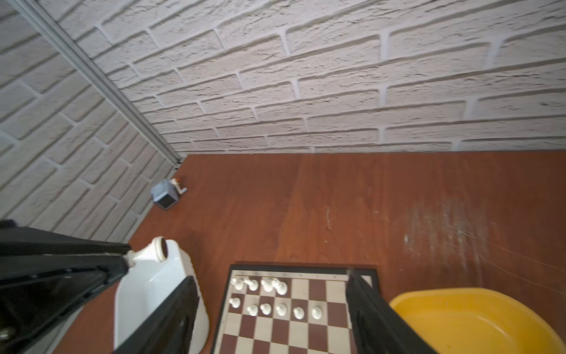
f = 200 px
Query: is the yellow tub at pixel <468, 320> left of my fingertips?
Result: No.
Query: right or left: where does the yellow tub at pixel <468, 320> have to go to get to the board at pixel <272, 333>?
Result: Left.
